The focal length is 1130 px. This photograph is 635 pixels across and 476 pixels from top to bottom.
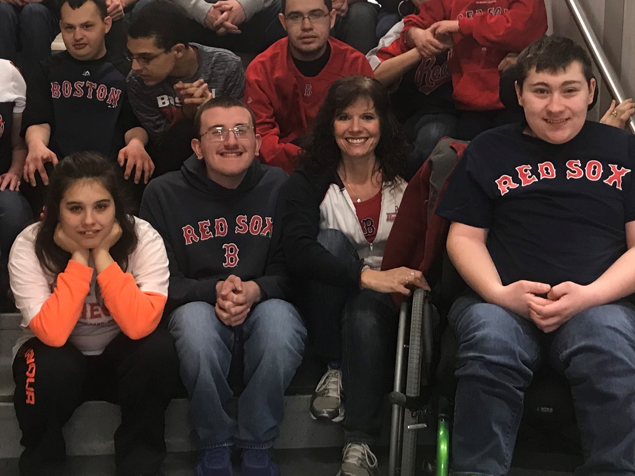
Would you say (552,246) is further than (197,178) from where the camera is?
No

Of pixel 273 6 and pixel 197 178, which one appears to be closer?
pixel 197 178

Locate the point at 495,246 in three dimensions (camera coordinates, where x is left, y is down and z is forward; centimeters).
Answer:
(-44, 2, 282)

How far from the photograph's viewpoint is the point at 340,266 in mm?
3146

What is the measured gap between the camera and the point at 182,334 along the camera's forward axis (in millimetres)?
3108

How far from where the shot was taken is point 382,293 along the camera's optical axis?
3.07 metres

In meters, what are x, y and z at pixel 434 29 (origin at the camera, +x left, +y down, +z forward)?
(-0.41, -0.73, 3.93)

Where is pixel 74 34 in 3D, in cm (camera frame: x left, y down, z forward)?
(83, -69, 376)

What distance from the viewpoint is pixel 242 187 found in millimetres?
3355

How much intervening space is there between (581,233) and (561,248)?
0.06 m

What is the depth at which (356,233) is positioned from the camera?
3.33 metres

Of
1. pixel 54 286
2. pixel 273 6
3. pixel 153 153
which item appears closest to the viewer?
pixel 54 286

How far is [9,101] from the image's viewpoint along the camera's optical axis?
3.75 meters

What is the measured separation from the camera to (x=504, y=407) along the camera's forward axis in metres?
2.53

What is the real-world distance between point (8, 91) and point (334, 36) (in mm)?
1503

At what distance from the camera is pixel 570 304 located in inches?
104

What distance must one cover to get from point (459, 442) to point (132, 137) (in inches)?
68.8

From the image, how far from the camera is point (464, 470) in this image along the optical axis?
251 cm

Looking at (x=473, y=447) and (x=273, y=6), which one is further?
(x=273, y=6)

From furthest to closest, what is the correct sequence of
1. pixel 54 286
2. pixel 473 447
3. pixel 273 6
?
1. pixel 273 6
2. pixel 54 286
3. pixel 473 447

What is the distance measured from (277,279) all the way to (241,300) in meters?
0.15

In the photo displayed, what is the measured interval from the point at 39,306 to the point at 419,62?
180cm

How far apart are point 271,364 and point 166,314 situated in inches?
13.8
